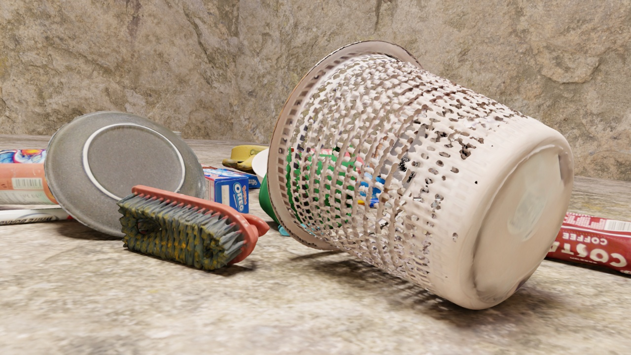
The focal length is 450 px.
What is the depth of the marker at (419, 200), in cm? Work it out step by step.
Opposite edges: (370, 202), (440, 202)
Real span across the view ≈ 12.3 cm
Apparent span = 440 - 370 = 70 px
Depth = focal length * real span / apparent span = 450 * 12.3 / 70 = 79.1 cm
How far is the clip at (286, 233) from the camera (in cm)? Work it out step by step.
Opposite edges: (277, 228), (307, 226)
Real span across the view ≈ 3.6 cm
Apparent span = sqrt((307 - 277)^2 + (228 - 226)^2) = 30 px
Depth = focal length * real span / apparent span = 450 * 3.6 / 30 = 54.0 cm
